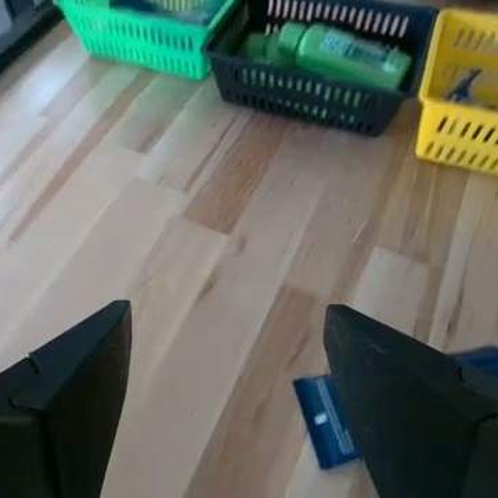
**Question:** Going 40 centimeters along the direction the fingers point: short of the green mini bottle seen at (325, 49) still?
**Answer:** no

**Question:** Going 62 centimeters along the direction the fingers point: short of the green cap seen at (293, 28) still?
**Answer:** no

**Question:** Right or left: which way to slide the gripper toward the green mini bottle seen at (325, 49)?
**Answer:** Pretty sure it's right.

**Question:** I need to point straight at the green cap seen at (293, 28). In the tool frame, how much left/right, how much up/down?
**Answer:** You'd move 7.2 centimeters right and 10.2 centimeters up.

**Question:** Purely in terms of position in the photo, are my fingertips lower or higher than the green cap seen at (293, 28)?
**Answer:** In the photo, the fingertips appear lower than the green cap seen at (293, 28).

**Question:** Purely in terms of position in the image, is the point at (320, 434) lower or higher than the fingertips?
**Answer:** In the image, the point at (320, 434) appears lower than the fingertips.

